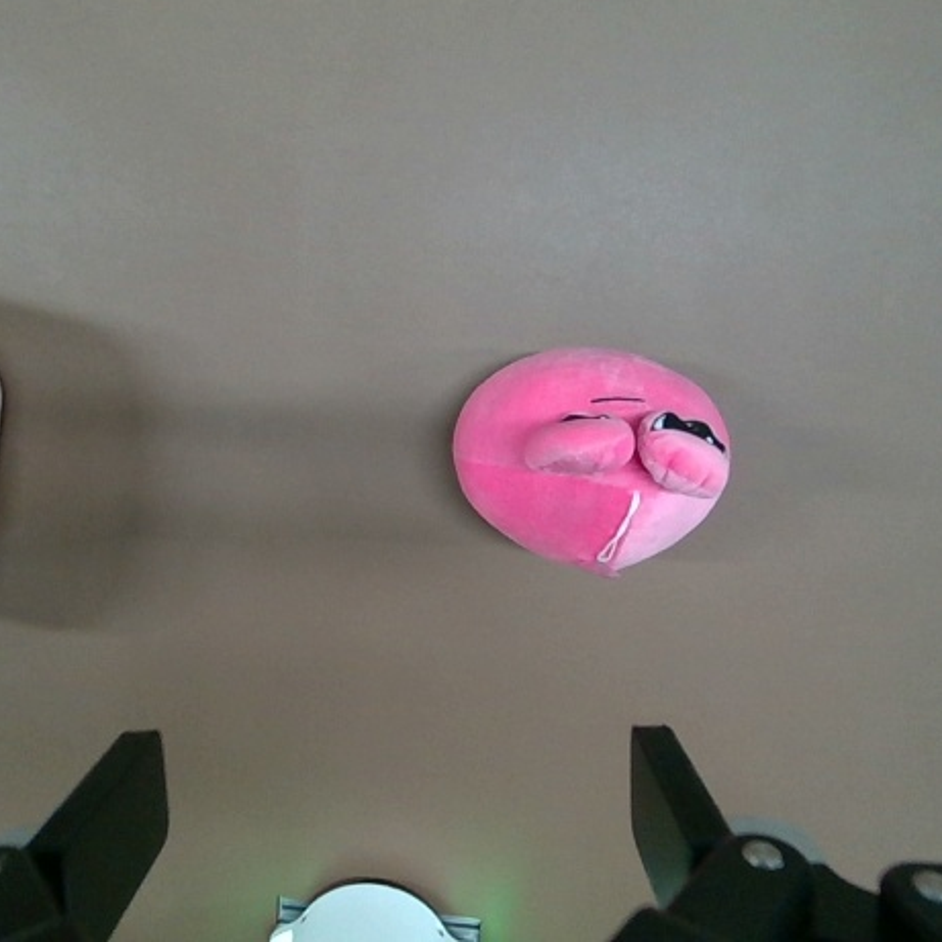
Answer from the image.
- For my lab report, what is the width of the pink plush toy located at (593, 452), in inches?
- 7.0 inches
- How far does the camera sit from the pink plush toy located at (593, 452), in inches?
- 17.0 inches
